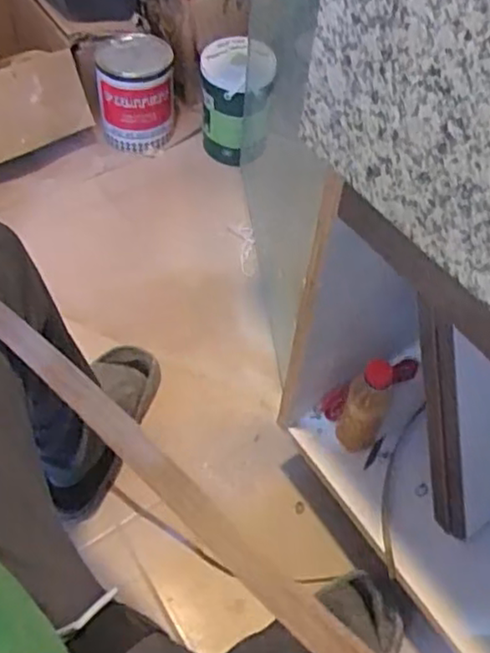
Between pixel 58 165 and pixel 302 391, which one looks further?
pixel 58 165

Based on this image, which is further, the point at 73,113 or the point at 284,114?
the point at 284,114

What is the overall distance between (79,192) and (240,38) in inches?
19.11

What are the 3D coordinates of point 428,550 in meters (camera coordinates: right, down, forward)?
(0.220, 0.265, 0.839)

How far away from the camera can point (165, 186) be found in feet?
4.692

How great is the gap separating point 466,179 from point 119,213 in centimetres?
107.4

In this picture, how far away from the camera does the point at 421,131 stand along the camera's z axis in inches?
15.29

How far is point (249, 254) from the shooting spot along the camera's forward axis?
130.1 centimetres

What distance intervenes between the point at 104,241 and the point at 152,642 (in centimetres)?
94.6

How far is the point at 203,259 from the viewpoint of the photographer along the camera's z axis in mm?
1303

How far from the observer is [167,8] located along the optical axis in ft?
4.531

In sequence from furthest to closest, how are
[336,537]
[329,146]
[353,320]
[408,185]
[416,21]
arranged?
[336,537] → [353,320] → [329,146] → [408,185] → [416,21]

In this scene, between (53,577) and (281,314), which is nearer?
(53,577)

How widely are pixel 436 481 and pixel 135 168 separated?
3.133ft

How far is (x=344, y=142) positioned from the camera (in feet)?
1.496

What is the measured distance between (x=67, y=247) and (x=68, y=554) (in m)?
0.876

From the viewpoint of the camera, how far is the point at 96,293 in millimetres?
1231

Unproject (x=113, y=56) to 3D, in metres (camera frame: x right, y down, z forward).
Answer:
(-0.289, -0.592, 1.383)

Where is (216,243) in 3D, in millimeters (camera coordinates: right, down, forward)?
(-59, -170, 1331)

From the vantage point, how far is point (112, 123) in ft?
4.718

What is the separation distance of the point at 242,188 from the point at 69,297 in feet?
1.524

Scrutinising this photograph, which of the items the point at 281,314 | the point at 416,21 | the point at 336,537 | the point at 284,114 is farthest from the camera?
the point at 284,114

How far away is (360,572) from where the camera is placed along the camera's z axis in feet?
3.118
